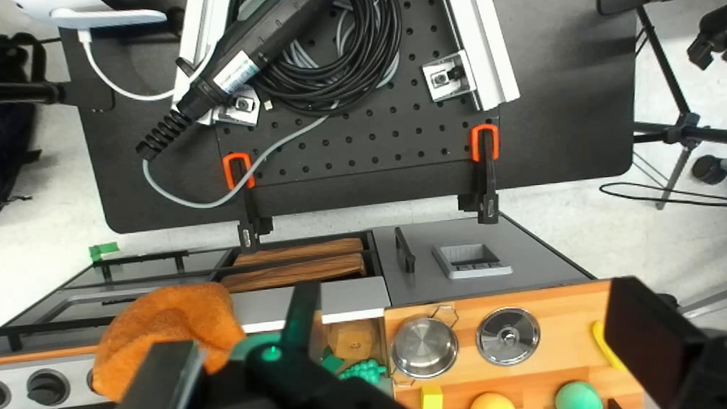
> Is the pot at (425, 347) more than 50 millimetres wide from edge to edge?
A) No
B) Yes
B) Yes
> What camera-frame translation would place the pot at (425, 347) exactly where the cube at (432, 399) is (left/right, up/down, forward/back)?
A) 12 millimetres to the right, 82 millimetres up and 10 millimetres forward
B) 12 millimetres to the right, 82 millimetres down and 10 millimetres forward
B) 12 millimetres to the right, 82 millimetres down and 10 millimetres forward
